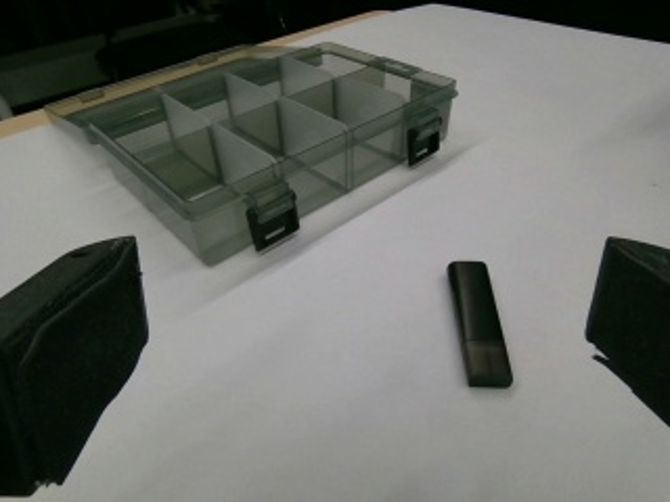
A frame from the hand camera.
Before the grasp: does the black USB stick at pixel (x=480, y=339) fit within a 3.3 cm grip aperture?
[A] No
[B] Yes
B

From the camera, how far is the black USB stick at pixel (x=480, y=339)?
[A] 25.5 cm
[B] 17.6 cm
B

